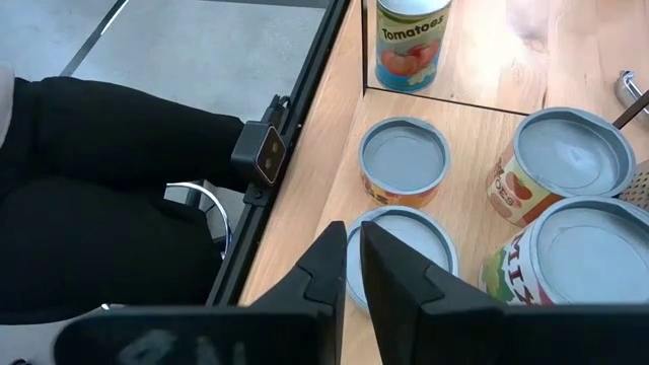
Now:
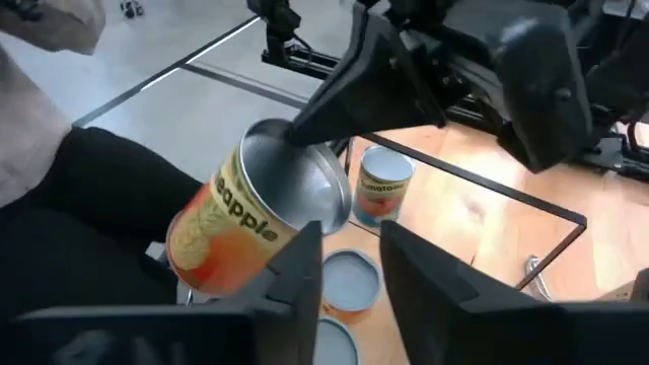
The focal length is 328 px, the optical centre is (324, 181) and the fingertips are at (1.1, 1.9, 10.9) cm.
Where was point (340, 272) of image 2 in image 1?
[389, 149]
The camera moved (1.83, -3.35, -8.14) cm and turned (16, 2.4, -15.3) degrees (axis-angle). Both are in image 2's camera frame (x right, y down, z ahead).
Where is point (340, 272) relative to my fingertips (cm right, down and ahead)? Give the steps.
Same point in image 1: (389, 149)
Lens distortion: small
Corrected for the turn = (389, 149) rotated by (-16, -2.4, 15.3) degrees = (370, 257)
Shift in x = 370 - 340 = 30 px
Pixels from centre = 370 - 324 = 46 px
Depth = (focal length · move right - pixels from centre · move ahead) / shift = (328 · 1.83 - 46 · (-8.14)) / 30 = (600.24 - (-374.44)) / 30 = 974.68 / 30 = 32.5 cm
Right of the camera = (x - centre x) · depth / focal length = (340 - 324) · 32.5 / 328 = 1.6 cm
Down from the camera = (y - centre y) · depth / focal length = (272 - 181) · 32.5 / 328 = 9.0 cm
Offset = (right, down, depth) - fingertips = (1.6, 9.0, 32.5) - (1.1, 1.9, 10.9) = (0.5, 7.1, 21.6) cm
Would the fingertips close on that exact spot? no
